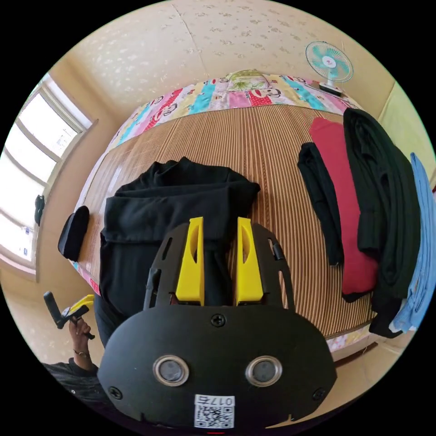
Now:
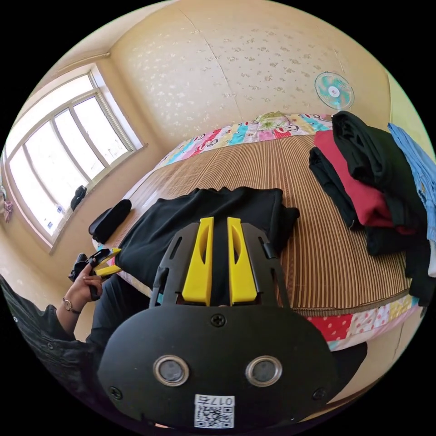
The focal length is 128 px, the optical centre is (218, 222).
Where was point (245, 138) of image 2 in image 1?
[212, 102]
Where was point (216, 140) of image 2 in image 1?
[175, 105]
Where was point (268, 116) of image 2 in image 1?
[242, 74]
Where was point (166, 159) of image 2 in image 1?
[118, 135]
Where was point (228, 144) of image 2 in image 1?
[189, 111]
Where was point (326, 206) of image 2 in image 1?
[311, 230]
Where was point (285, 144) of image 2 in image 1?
[264, 114]
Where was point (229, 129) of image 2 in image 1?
[192, 88]
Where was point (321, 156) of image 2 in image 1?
[318, 159]
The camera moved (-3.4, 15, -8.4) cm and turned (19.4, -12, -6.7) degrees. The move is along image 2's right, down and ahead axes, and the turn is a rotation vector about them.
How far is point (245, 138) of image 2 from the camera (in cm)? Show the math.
In image 1: (212, 102)
Lens distortion: too large to triangulate
Depth by eye: about 76.3 cm
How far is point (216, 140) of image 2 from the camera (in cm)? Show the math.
In image 1: (175, 105)
Lens distortion: too large to triangulate
Depth by eye: about 94.3 cm
